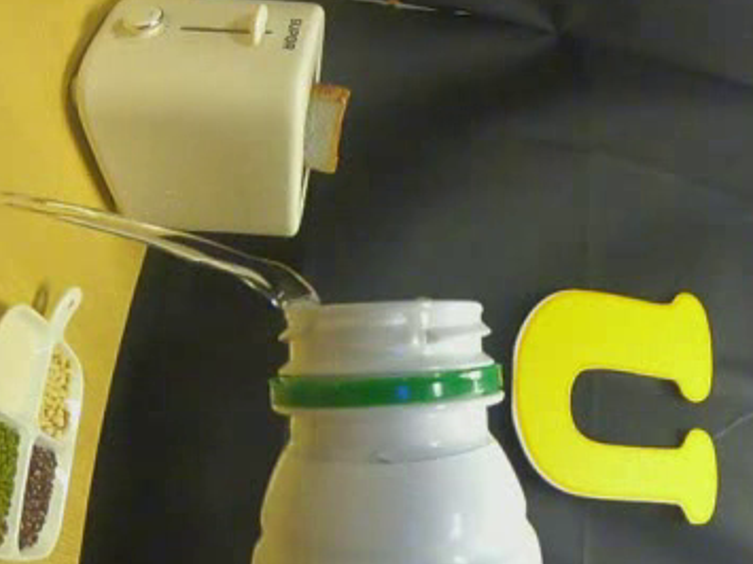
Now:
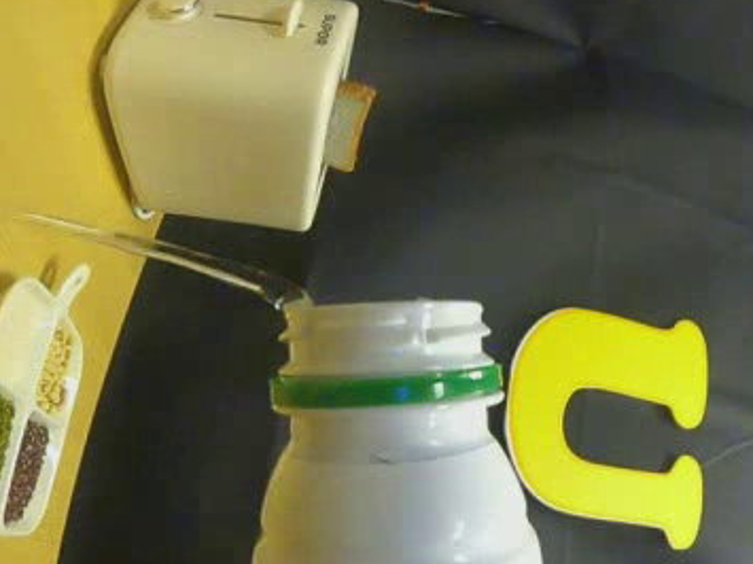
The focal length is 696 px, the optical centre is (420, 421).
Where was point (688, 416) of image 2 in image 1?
[695, 389]
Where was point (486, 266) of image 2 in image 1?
[480, 254]
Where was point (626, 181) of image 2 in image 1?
[610, 160]
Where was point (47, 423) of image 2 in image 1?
[53, 446]
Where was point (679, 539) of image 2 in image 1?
[697, 514]
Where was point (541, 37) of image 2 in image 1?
[511, 23]
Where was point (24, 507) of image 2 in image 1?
[38, 532]
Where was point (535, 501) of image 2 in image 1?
[545, 490]
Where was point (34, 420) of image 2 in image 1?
[40, 445]
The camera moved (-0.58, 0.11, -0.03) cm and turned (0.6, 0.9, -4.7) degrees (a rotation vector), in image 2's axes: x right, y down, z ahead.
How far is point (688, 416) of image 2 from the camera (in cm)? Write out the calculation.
Same point in image 1: (695, 389)
Lens distortion: too large to triangulate
Depth by eye ~ 103.9 cm
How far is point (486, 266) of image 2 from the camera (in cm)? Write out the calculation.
Same point in image 1: (480, 254)
Lens distortion: too large to triangulate
Depth by eye ~ 101.6 cm
